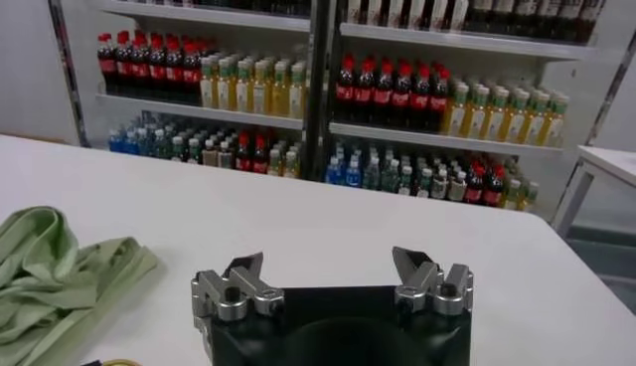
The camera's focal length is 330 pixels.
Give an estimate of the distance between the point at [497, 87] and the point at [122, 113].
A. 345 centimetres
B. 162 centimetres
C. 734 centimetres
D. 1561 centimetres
B
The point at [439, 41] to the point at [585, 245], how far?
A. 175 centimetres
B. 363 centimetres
A
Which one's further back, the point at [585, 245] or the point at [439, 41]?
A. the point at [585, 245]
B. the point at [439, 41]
A
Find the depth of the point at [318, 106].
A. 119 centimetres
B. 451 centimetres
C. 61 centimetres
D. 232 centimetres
A
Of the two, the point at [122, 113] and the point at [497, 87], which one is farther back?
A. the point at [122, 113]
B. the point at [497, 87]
A
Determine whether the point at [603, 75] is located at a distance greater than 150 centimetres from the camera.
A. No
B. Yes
A
